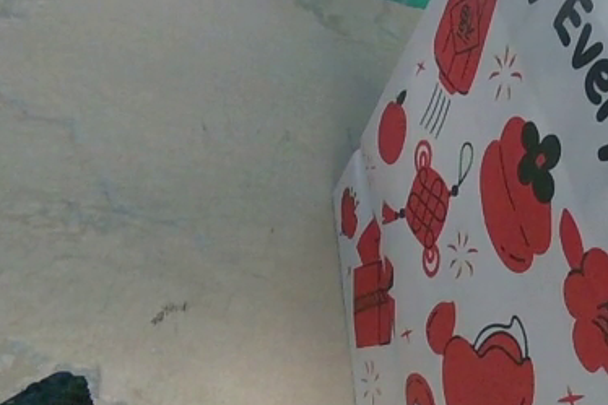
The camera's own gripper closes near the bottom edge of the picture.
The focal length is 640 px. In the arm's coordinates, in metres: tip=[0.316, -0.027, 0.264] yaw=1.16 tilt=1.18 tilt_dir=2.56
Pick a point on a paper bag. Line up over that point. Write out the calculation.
Paper bag: pixel (553, 215)
Spot straight below the gripper: below the picture
Error right in the picture ≈ 0.084 m
Error up in the picture ≈ 0.091 m
Picture right, in the arm's axes = (cos(yaw), sin(yaw)) = (cos(1.16), sin(1.16)) = (0.399, 0.917)
Picture up, in the arm's axes = (-sin(yaw), cos(yaw)) = (-0.917, 0.399)
Move = error right * picture right + error up * picture up = 0.084 * (0.399, 0.917) + 0.091 * (-0.917, 0.399) = (-0.050, 0.113) m
New position = tip + move = (0.316, -0.027) + (-0.050, 0.113) = (0.266, 0.086) m
Distance to move = sqrt((-0.050)^2 + 0.113^2) = 0.124 m
Already lined up (within 0.02 m)? 0.124 >= 0.02, so no
